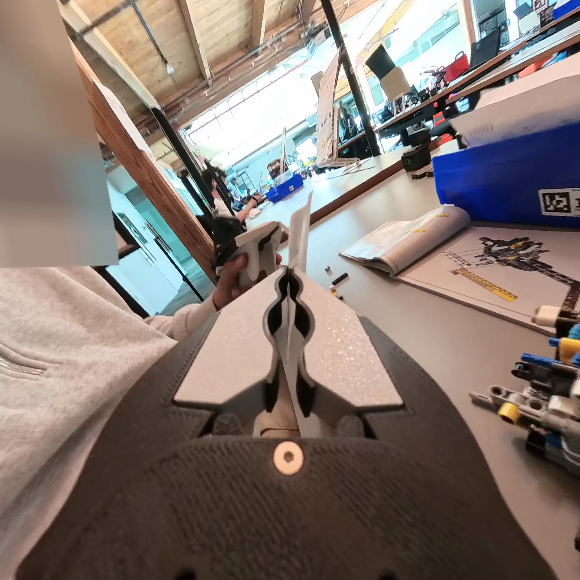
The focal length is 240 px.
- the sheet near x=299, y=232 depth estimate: 6 in.
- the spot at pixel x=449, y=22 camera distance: 188 in.
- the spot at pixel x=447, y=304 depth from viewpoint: 10 in.
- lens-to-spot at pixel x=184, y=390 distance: 3 in.
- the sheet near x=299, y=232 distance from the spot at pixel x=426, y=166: 27 in.
